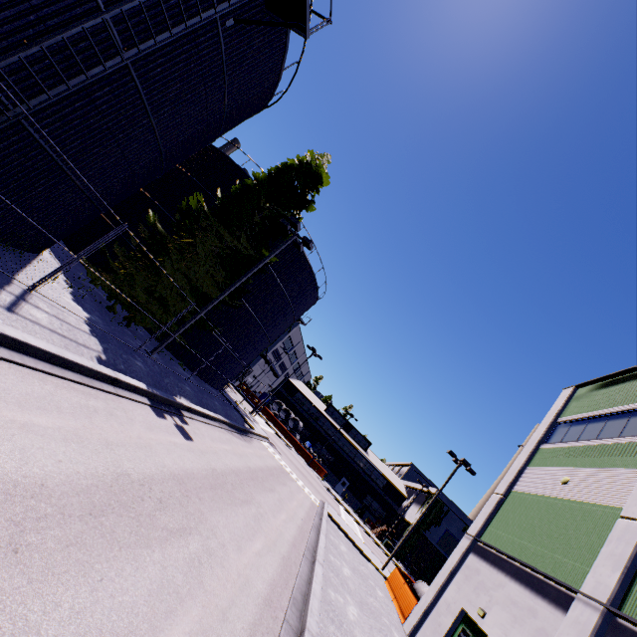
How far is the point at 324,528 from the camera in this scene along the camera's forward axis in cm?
1698

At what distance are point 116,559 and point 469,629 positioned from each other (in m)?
13.8

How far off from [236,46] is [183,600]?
47.9 ft

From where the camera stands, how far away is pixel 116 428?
7.09m

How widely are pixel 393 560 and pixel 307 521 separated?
31.4 m

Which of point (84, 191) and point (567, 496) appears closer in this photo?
point (84, 191)

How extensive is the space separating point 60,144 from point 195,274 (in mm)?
8340

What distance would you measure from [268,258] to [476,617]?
1750 centimetres

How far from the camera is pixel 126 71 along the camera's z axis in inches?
348

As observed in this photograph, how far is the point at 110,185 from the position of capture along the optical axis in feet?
38.5

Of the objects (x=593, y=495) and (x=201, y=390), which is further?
(x=201, y=390)

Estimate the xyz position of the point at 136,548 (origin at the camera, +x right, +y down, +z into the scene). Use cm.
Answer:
(-266, 338, 467)

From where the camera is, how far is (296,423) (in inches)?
2343

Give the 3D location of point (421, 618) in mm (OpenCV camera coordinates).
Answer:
(4521, 13169, 13977)

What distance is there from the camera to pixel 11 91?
7.41 metres

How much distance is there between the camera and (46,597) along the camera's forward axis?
3.12 m

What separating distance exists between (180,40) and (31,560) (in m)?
12.2

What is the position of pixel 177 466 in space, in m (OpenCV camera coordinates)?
(-3.63, 3.81, 8.21)

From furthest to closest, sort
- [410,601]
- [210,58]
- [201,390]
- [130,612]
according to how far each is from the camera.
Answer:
[201,390], [410,601], [210,58], [130,612]

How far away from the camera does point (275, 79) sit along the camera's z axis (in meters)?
13.7

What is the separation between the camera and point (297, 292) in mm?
26562

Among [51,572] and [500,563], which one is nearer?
[51,572]

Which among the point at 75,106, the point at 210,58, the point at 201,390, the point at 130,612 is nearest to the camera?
the point at 130,612
